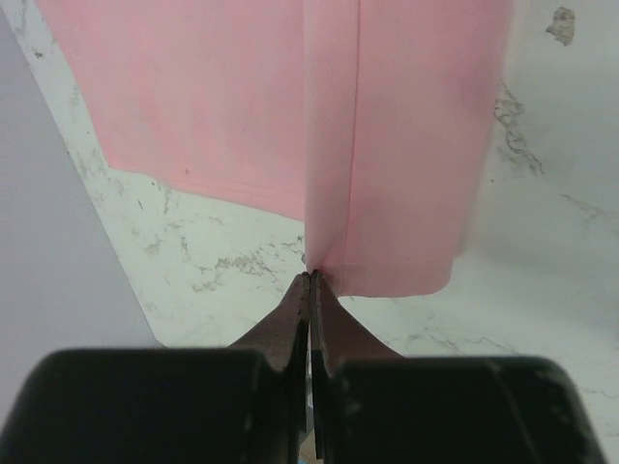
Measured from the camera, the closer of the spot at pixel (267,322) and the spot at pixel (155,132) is the spot at pixel (267,322).
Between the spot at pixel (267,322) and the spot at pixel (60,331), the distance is 0.58 m.
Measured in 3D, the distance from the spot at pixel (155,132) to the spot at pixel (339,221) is 0.23 m.
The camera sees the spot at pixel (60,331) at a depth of 0.54 m.
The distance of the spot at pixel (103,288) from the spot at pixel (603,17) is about 0.64 m.
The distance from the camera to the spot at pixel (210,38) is 0.23 m.
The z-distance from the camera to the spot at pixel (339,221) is 0.16 m.
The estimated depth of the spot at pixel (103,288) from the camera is 0.58 m.
